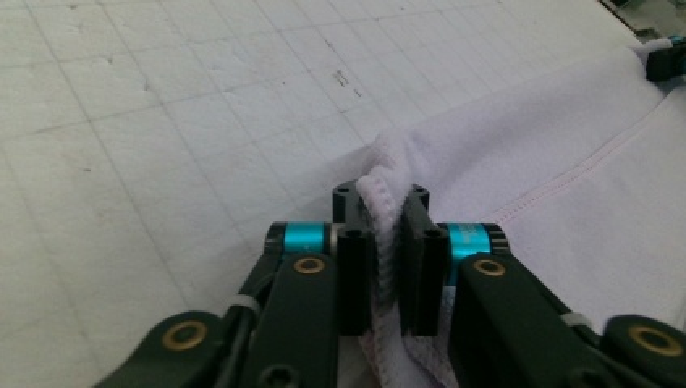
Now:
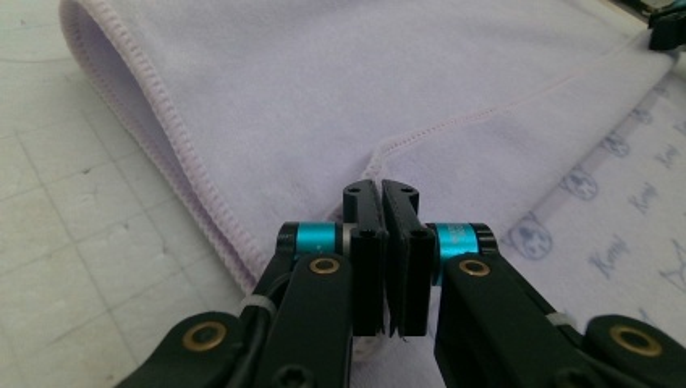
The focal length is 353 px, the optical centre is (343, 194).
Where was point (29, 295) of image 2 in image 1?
[11, 93]
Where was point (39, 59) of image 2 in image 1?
out of view
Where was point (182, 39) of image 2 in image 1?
out of view
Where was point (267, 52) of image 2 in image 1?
out of view
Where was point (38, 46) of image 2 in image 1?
out of view
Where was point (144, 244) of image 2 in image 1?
[127, 79]
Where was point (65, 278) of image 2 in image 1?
[47, 89]
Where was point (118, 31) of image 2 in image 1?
out of view
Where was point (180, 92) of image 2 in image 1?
out of view
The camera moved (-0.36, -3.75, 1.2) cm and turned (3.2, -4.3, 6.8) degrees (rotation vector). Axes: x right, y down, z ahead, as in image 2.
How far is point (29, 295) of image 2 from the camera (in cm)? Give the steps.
Same point in image 1: (11, 93)
Lens distortion: small
With the camera's turn undone = (11, 93) rotated by (-3.2, 4.3, -6.8) degrees = (53, 155)
Disparity in y = 155 - 295 = -140 px
Pixels from centre = 155 - 194 = -39 px
Depth = (focal length * move down - pixels from centre * move ahead) / disparity = (353 * (-3.75) - (-39) * 1.2) / (-140) = (-1323.75 - (-46.8)) / (-140) = -1276.95 / (-140) = 9.1 cm
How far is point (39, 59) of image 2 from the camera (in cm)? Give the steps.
Same point in image 1: out of view, so can't triangulate
Depth: about 13.6 cm
